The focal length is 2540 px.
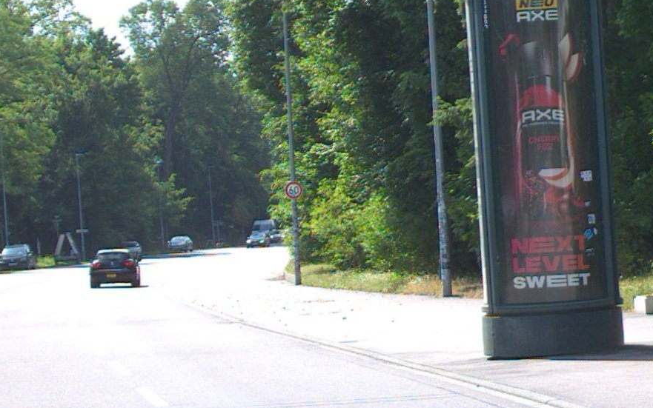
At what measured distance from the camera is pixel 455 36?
53775 mm

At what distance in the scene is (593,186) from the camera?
26954 millimetres

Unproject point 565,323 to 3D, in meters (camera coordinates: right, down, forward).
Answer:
(2.54, 1.26, 26.94)

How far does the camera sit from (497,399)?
2237 cm

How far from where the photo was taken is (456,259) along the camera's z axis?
210ft

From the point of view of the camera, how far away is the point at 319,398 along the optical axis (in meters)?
23.9

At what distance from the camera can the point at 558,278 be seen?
1062 inches

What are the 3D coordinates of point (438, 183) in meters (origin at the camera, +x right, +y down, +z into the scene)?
(2.79, -0.52, 63.05)

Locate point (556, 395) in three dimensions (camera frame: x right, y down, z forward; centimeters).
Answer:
(199, 165, 2195)

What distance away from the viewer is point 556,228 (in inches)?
1063

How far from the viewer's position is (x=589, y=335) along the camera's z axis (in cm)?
2695

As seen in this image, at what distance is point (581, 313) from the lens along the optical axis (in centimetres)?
2697
